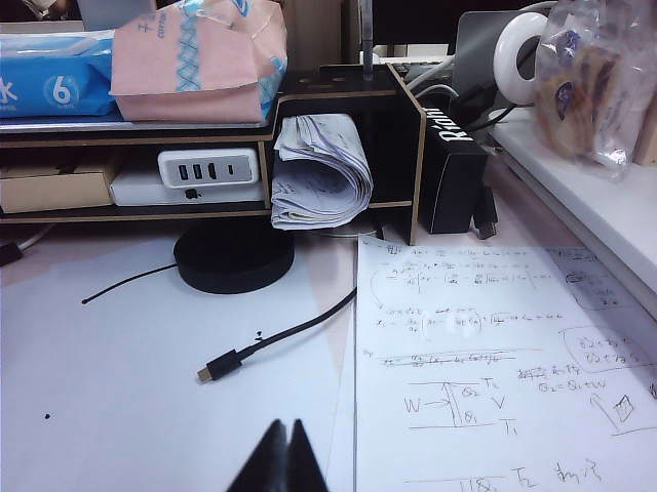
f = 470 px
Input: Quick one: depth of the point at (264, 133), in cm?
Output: 36.2 centimeters
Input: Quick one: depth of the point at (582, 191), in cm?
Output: 39.4 centimeters
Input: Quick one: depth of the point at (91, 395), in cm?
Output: 28.2 centimeters
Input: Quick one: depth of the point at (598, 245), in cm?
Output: 39.3 centimeters
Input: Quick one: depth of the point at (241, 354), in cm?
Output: 29.6 centimeters
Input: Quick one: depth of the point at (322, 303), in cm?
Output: 35.3 centimeters
